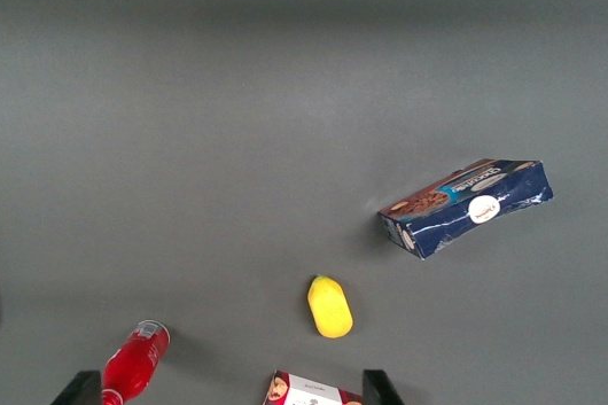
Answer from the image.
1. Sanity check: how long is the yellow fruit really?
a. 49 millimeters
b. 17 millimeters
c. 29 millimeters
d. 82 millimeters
d
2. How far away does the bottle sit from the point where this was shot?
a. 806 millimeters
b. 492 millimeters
b
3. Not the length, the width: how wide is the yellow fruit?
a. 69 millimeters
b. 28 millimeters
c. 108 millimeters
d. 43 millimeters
d
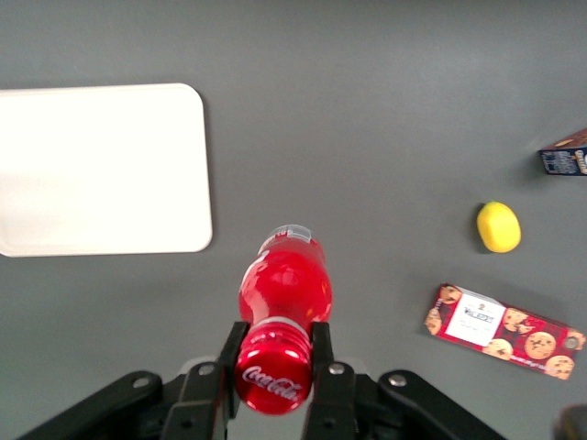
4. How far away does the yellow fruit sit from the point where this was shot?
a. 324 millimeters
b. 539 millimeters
b
